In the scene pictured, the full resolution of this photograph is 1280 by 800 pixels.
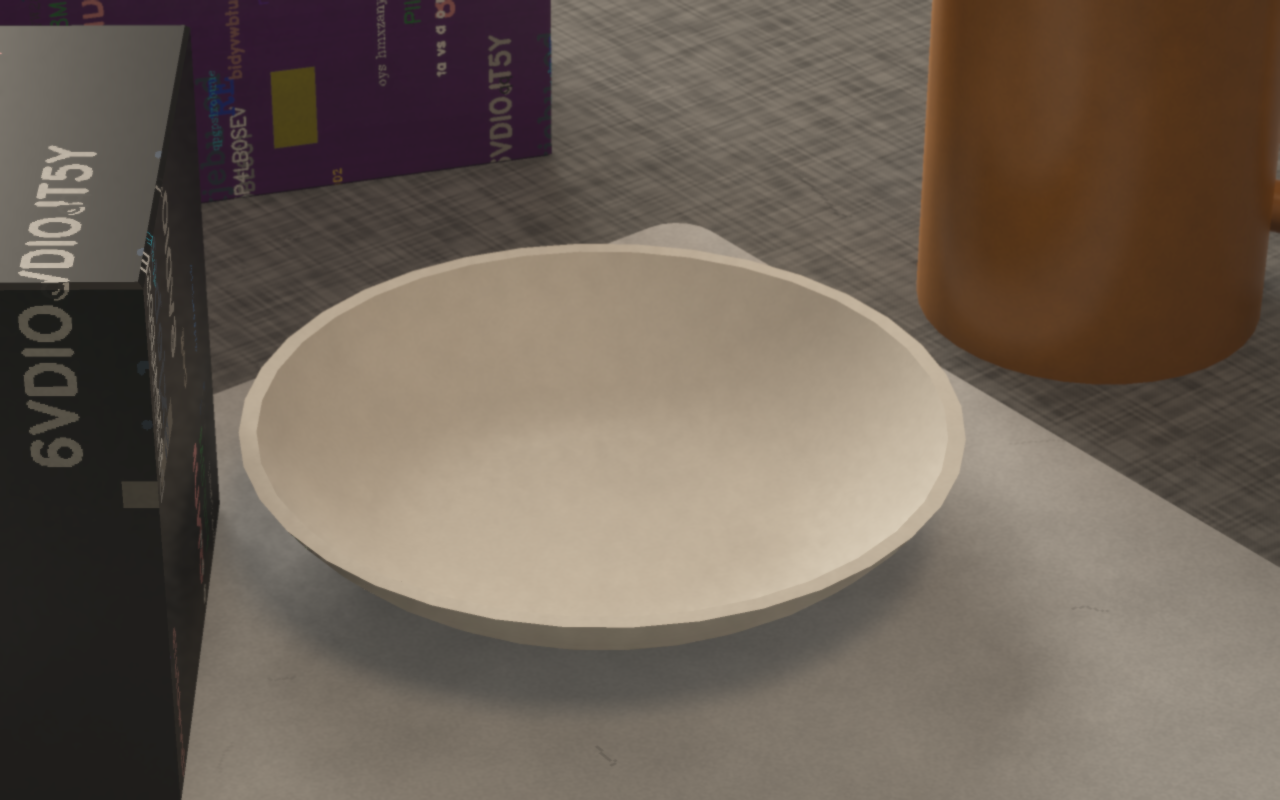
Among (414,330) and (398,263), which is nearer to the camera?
(414,330)

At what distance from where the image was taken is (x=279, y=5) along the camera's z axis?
71.5 cm

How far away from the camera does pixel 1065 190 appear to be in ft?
2.153

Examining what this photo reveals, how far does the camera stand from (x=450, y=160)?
745mm

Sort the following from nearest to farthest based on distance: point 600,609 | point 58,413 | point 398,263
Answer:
point 58,413 → point 600,609 → point 398,263

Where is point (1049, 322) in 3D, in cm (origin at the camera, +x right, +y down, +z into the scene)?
(7.6, -1.4, 67.1)

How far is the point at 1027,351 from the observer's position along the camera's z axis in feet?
2.218

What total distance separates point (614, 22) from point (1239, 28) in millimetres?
199

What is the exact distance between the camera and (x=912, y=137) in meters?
0.761

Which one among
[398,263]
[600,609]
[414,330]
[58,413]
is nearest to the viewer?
[58,413]

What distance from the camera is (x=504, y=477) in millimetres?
639

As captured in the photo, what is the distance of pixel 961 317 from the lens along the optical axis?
2.242 ft

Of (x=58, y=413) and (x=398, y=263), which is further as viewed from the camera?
(x=398, y=263)

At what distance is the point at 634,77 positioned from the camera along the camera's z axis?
2.572ft

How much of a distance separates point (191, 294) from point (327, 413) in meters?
0.057

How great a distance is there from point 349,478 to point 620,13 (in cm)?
21.3

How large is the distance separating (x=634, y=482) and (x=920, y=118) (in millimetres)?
162

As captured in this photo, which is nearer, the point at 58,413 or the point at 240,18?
the point at 58,413

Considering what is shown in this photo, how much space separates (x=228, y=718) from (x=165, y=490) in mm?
56

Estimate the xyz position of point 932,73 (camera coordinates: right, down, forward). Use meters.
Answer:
(0.055, -0.061, 0.675)

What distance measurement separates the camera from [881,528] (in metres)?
0.609

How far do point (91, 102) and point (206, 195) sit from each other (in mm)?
168

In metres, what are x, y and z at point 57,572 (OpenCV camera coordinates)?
(-0.087, 0.026, 0.540)
